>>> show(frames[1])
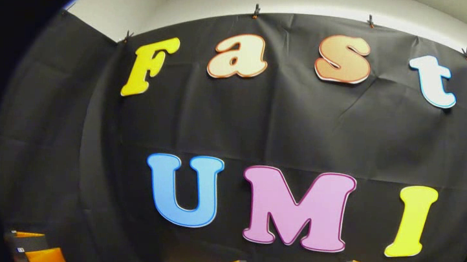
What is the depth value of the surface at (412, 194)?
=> 17.3 inches
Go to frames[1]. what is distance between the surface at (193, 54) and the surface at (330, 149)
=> 26.2 inches
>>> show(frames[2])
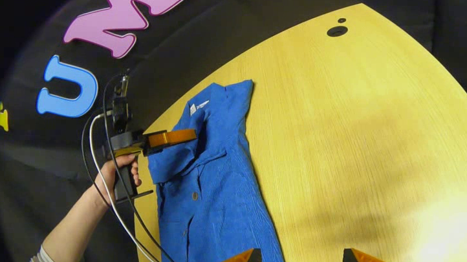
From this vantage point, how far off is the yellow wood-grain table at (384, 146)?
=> 9.3 inches
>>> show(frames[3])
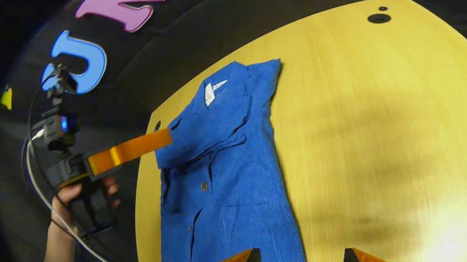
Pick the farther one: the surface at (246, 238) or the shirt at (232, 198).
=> the shirt at (232, 198)
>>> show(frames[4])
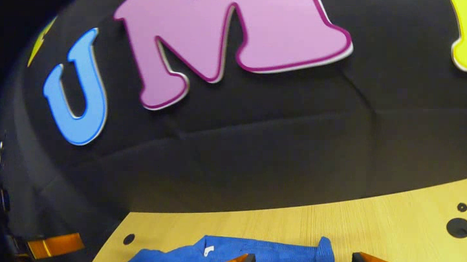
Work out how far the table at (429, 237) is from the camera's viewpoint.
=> 6.7 inches
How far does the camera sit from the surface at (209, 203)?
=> 19.2 inches
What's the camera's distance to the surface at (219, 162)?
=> 15.7 inches
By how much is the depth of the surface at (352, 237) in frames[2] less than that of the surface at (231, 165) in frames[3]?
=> 7.0 inches
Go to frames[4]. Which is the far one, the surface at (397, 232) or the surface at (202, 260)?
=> the surface at (202, 260)
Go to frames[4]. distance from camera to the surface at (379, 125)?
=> 10.2 inches
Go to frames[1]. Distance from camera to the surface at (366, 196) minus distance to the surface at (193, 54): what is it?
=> -11.1 inches
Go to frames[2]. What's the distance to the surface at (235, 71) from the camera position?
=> 24.6 inches
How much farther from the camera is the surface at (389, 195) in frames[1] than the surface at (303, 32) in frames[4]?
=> 9.7 inches
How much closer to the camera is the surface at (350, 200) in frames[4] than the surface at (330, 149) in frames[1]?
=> 8.2 inches
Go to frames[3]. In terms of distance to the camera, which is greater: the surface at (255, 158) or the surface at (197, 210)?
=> the surface at (197, 210)
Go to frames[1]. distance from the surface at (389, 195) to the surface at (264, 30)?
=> 31.8 inches
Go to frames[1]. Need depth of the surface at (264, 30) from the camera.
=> 28.0 inches
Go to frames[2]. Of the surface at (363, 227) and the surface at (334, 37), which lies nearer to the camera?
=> the surface at (363, 227)
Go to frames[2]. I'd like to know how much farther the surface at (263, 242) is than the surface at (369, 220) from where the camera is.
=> 3.4 inches
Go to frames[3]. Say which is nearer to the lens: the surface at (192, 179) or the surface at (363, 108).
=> the surface at (363, 108)
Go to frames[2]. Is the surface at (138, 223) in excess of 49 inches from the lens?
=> no
